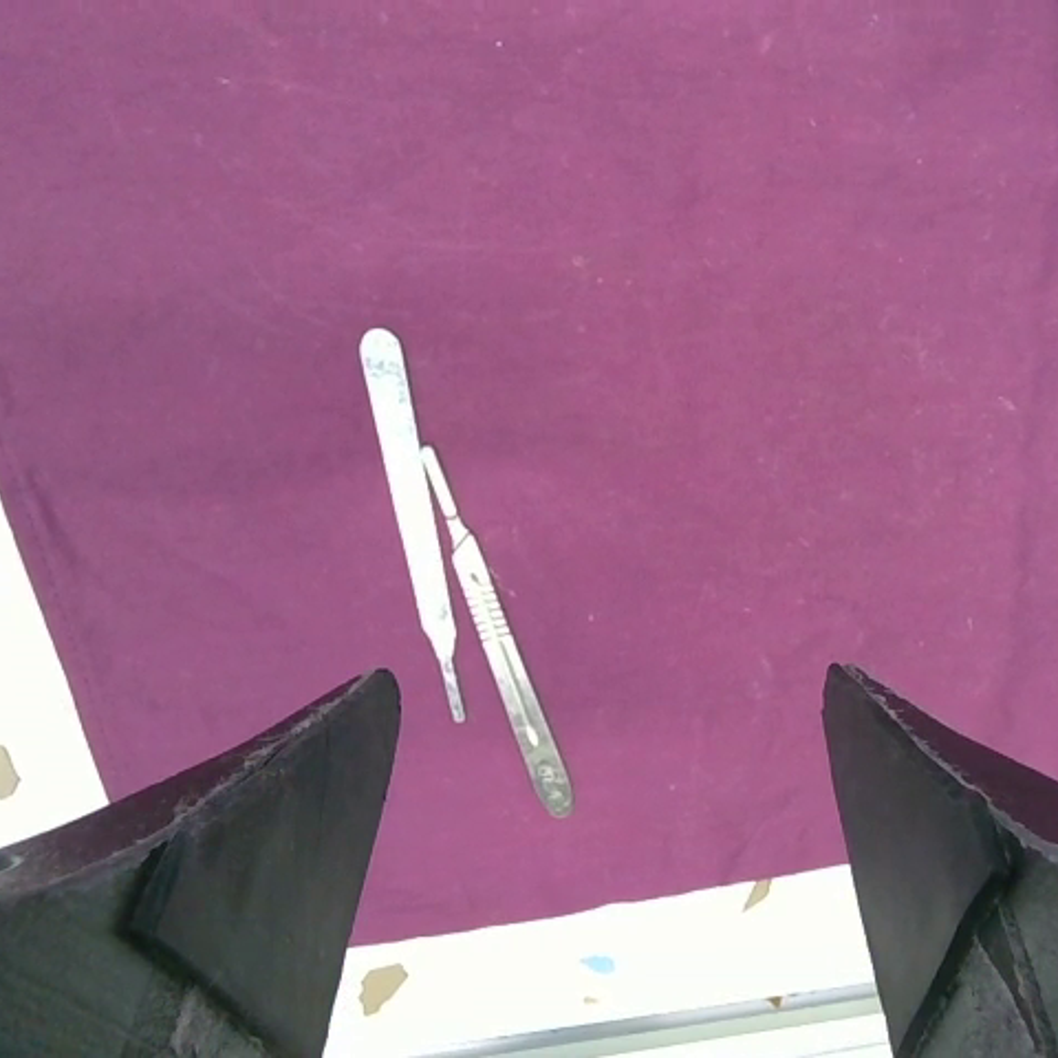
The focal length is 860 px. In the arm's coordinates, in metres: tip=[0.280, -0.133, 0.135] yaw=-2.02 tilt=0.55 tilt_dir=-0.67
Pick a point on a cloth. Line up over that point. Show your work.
Cloth: pixel (810, 318)
Spot straight below the gripper: (574, 497)
Error right in the picture: about 0.071 m
Error up in the picture: about 0.053 m
Picture right, in the arm's axes = (cos(yaw), sin(yaw)) = (cos(-2.02), sin(-2.02)) = (-0.434, -0.901)
Picture up, in the arm's axes = (-sin(yaw), cos(yaw)) = (0.901, -0.434)
Move = error right * picture right + error up * picture up = 0.071 * (-0.434, -0.901) + 0.053 * (0.901, -0.434) = (0.017, -0.087) m
Target = tip + move = (0.280, -0.133) + (0.017, -0.087) = (0.297, -0.220) m
Distance to move = sqrt(0.017^2 + (-0.087)^2) = 0.089 m
Lined up before the move (within 0.02 m)? 0.089 >= 0.02, so no
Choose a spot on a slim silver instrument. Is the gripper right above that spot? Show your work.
Slim silver instrument: pixel (516, 688)
Spot straight below the gripper: (574, 497)
Error right in the picture: about -0.020 m
Error up in the picture: about -0.063 m
Picture right, in the arm's axes = (cos(yaw), sin(yaw)) = (cos(-2.02), sin(-2.02)) = (-0.434, -0.901)
Picture up, in the arm's axes = (-sin(yaw), cos(yaw)) = (0.901, -0.434)
Move = error right * picture right + error up * picture up = -0.020 * (-0.434, -0.901) + (-0.063) * (0.901, -0.434) = (-0.048, 0.045) m
Target = tip + move = (0.280, -0.133) + (-0.048, 0.045) = (0.232, -0.088) m
Distance to move = sqrt((-0.048)^2 + 0.045^2) = 0.066 m
Lined up (within 0.02 m)? 0.066 >= 0.02, so no
